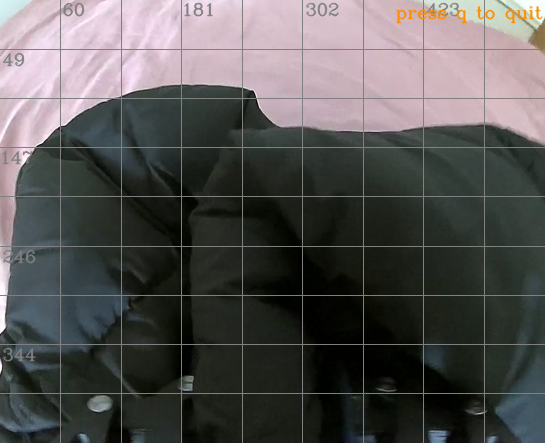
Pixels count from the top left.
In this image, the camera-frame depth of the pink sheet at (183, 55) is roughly 31 centimeters.
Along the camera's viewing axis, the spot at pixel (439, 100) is 38 centimeters out.
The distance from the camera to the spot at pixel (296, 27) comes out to 41 centimeters.
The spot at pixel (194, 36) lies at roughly 34 centimeters from the camera.
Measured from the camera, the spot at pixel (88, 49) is 30 centimeters away.
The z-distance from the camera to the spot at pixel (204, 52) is 32 centimeters.
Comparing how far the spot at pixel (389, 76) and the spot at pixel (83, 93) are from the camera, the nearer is the spot at pixel (83, 93).
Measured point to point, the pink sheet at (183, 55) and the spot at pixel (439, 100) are 36 centimeters apart.
